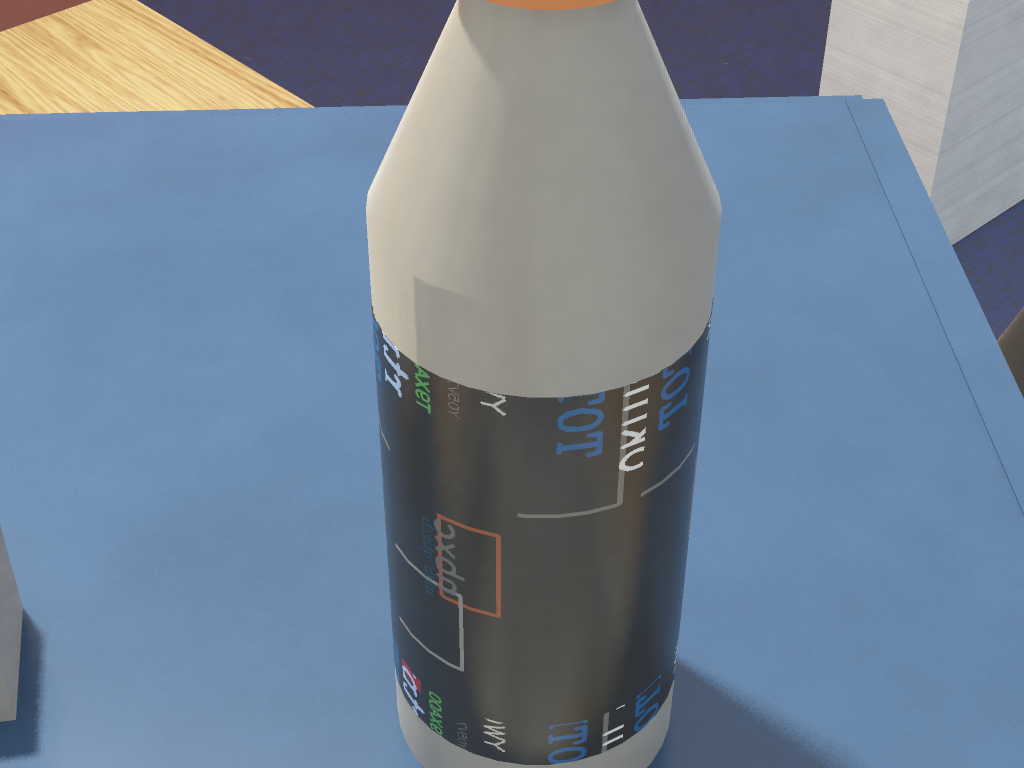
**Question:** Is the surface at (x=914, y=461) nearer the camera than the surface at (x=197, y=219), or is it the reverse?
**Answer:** the surface at (x=914, y=461)

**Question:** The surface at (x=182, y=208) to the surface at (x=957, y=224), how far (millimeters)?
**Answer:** ~2031 millimetres

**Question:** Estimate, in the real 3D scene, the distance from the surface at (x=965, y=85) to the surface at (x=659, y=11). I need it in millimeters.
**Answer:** ~925 millimetres

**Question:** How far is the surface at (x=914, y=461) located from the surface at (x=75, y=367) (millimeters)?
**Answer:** ~215 millimetres

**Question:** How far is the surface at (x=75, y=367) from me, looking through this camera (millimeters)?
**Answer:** ~419 millimetres

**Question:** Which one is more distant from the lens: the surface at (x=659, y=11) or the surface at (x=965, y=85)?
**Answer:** the surface at (x=659, y=11)

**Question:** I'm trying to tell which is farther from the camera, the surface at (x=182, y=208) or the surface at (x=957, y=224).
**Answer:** the surface at (x=957, y=224)

